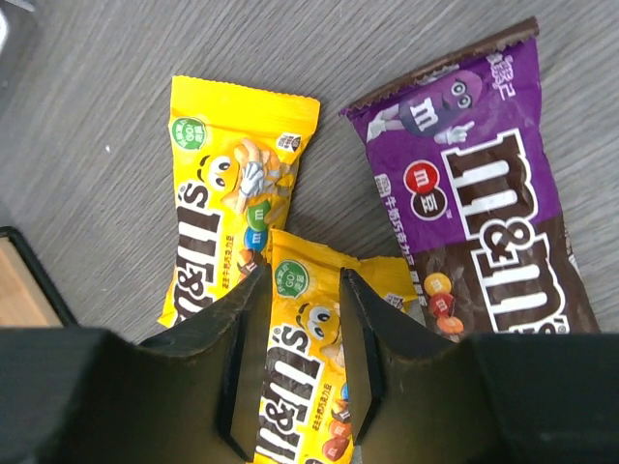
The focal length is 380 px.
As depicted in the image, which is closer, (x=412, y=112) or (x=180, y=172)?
(x=412, y=112)

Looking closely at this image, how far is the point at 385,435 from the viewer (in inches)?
2.72

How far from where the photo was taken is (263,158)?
0.148m

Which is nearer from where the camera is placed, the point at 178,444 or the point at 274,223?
the point at 178,444

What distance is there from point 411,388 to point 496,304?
0.085 metres

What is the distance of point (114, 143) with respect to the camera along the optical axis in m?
0.204

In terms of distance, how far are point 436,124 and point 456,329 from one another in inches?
2.73

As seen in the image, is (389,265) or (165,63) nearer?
(389,265)

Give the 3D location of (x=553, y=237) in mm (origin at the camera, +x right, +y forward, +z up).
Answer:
(75, 116, -2)

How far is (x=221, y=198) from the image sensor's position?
0.510 feet

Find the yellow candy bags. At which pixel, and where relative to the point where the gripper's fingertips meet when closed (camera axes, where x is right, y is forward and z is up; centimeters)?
(233, 207), offset (-2.9, 0.4, 2.8)

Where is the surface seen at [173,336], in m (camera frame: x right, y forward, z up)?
(-0.028, 0.078, -0.022)

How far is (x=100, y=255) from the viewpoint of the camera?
0.763 ft

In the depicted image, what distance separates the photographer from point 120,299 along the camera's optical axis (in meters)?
0.235

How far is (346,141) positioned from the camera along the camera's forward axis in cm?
15.2

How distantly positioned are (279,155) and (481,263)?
8.2 centimetres

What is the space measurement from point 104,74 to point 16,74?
0.243ft

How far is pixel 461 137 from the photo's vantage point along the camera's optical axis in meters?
0.119
